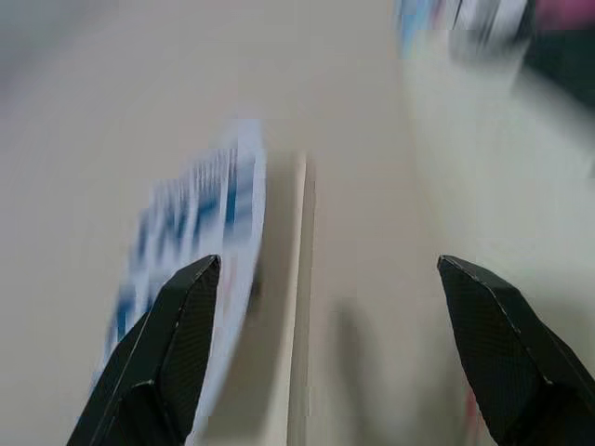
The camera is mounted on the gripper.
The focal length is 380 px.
the book near (185, 251) depth from viewpoint	20 centimetres
the point at (164, 369) camera depth	7 centimetres
camera depth of the point at (306, 395)	16 centimetres
the point at (307, 337) camera distance	17 centimetres
the point at (497, 59) camera range	21 centimetres
the point at (486, 384) depth from viewpoint	8 centimetres
